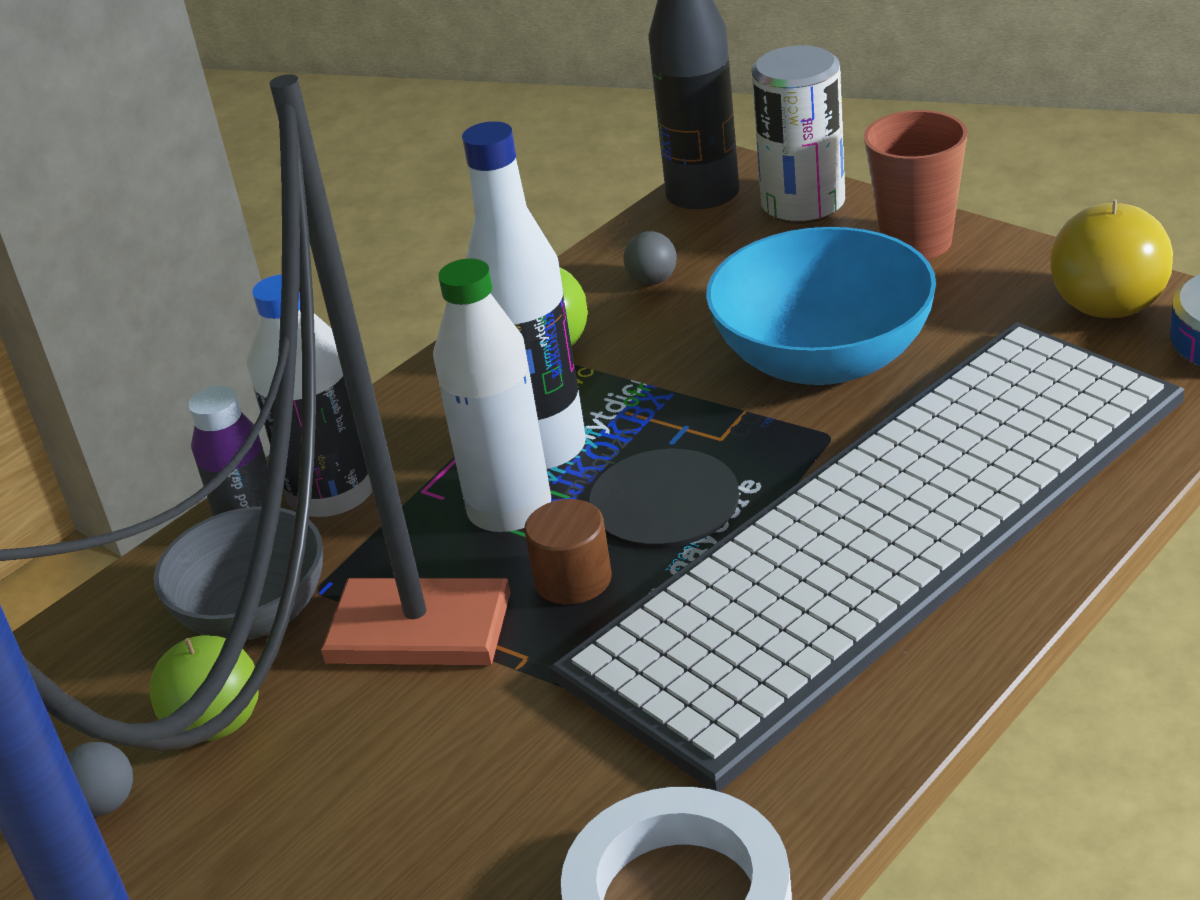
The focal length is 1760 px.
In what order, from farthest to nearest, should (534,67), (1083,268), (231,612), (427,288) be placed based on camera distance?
1. (534,67)
2. (427,288)
3. (1083,268)
4. (231,612)

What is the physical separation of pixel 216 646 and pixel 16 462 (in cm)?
173.6

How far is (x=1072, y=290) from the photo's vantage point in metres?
1.191

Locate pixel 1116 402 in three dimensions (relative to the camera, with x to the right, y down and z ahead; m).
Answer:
(0.327, -0.030, 1.113)

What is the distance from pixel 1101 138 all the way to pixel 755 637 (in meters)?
2.567

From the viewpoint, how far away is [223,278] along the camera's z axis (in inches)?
102.89

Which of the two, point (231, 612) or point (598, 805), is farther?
point (231, 612)

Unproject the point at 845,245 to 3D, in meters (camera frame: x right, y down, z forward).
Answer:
(0.174, -0.145, 1.249)

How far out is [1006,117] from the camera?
3412 mm

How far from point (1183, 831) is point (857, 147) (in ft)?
5.643

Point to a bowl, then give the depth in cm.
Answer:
[221, 569], 109.3 cm

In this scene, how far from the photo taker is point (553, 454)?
1.151 meters

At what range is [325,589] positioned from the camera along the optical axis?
1.086m

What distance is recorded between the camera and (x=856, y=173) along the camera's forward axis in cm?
330.8

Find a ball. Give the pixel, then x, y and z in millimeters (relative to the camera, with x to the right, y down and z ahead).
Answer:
[102,775], at (-265, 173, 936)

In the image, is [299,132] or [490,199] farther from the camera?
[490,199]

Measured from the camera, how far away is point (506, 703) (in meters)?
0.989

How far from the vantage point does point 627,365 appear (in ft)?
4.072

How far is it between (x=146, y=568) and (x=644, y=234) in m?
0.438
